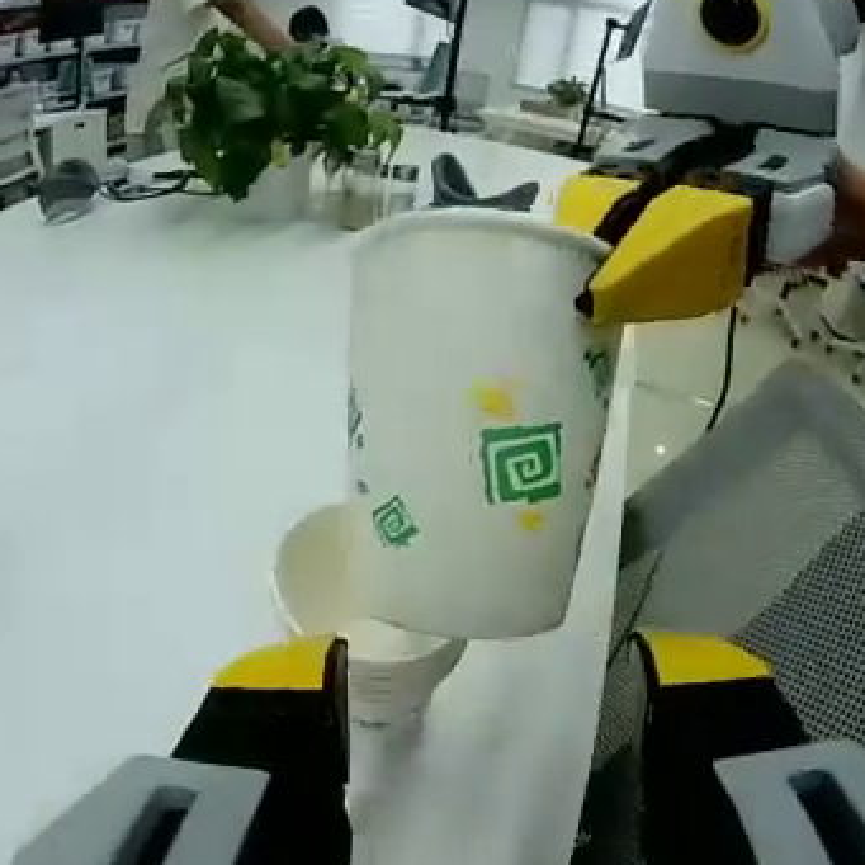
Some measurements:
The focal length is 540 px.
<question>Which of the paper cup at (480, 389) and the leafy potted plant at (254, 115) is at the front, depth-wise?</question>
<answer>paper cup</answer>
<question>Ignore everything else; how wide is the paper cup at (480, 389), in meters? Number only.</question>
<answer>0.055</answer>
